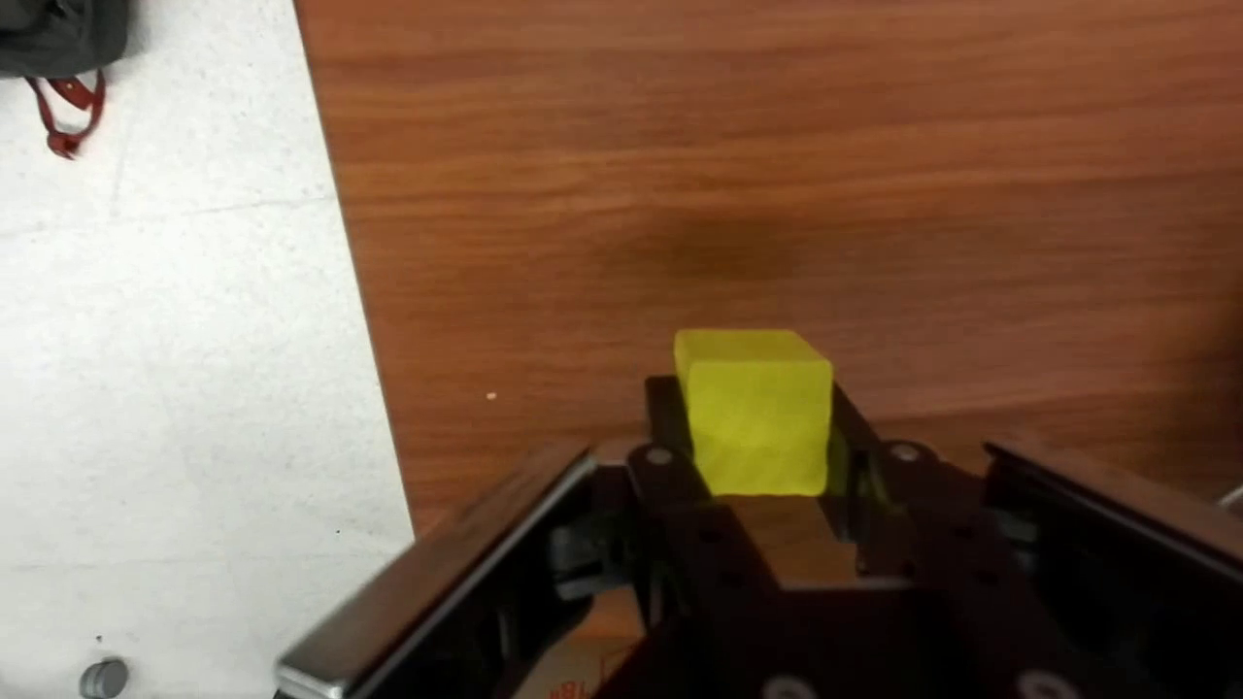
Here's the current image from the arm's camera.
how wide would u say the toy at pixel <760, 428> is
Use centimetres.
About 2.9 centimetres across.
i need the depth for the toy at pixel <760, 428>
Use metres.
It's roughly 0.143 metres from the lens.
